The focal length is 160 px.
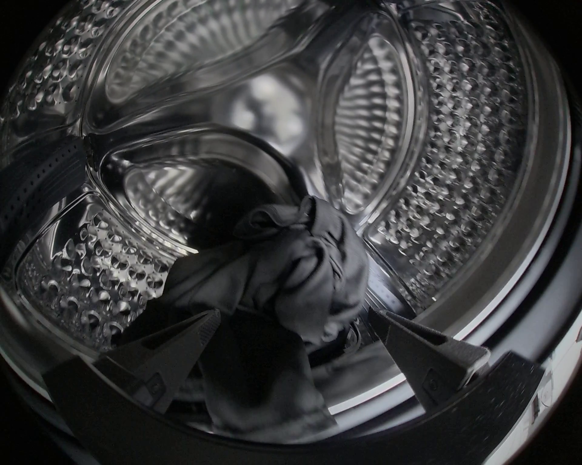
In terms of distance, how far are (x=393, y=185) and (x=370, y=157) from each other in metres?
0.068

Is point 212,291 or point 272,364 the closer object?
point 272,364

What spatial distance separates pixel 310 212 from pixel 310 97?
0.392 feet

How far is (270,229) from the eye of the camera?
5.69 inches

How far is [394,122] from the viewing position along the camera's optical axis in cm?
19.9

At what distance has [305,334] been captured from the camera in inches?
4.77

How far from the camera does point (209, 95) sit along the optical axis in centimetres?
11.2

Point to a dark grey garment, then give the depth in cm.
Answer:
(302, 273), 14.0 cm

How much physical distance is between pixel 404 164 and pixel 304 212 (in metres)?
0.234

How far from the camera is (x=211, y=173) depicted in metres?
0.166

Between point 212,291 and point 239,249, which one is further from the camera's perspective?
point 239,249

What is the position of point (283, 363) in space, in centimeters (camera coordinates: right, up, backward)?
(-0.5, -8.5, -8.2)

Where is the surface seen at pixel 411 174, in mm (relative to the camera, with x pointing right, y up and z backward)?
(211, 101, -224)

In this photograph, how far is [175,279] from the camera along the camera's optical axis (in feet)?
0.414

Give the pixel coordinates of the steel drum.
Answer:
(460, 121)

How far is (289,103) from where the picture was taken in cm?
13.1

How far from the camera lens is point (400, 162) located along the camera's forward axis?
0.230 metres

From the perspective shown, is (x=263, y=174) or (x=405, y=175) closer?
(x=263, y=174)

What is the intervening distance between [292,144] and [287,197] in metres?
0.062
